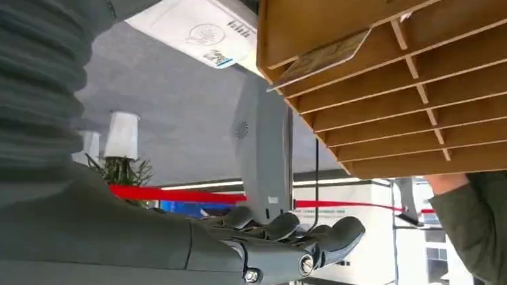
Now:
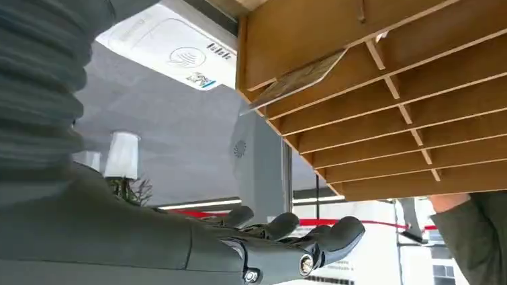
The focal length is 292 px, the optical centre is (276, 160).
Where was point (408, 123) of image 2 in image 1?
[425, 102]
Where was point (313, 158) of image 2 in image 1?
[327, 136]
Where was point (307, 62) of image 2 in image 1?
[331, 40]
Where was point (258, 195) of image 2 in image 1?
[260, 178]
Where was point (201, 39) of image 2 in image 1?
[223, 16]
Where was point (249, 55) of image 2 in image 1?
[269, 33]
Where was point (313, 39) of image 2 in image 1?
[337, 18]
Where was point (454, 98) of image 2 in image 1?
[471, 79]
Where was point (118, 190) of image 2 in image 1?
[119, 170]
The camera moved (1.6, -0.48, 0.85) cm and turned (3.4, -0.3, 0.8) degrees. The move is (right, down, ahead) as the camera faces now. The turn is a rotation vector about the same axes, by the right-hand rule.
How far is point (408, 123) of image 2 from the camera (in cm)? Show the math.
In image 1: (425, 102)
Lens distortion: small
With the camera's turn undone = (425, 102) rotated by (-3.4, 0.3, -0.8) degrees = (425, 118)
Shift in x = 425 - 408 = 17 px
Pixels from centre = 425 - 276 = 149 px
Depth = (focal length * move right - pixels from centre * move ahead) / shift = (292 * 1.6 - 149 * 0.85) / 17 = (467.2 - 126.65) / 17 = 340.55 / 17 = 20.0 cm
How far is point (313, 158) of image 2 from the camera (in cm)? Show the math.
In image 1: (327, 136)
Lens distortion: small
With the camera's turn undone = (327, 136) rotated by (-3.4, 0.3, -0.8) degrees = (328, 153)
Shift in x = 328 - 313 = 15 px
Pixels from centre = 328 - 276 = 52 px
Depth = (focal length * move right - pixels from centre * move ahead) / shift = (292 * 1.6 - 52 * 0.85) / 15 = (467.2 - 44.2) / 15 = 423 / 15 = 28.2 cm
